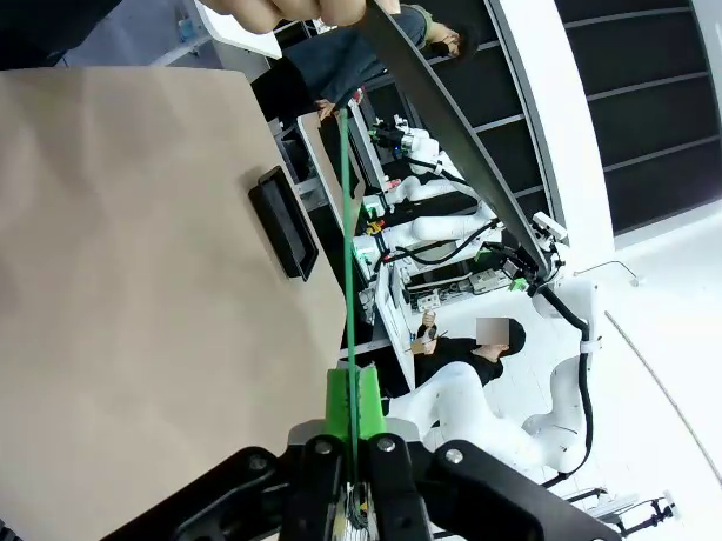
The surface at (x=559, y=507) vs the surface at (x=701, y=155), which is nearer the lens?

the surface at (x=559, y=507)

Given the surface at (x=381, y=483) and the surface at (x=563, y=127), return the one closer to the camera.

the surface at (x=381, y=483)

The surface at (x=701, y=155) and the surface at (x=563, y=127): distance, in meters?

around 1.87 metres

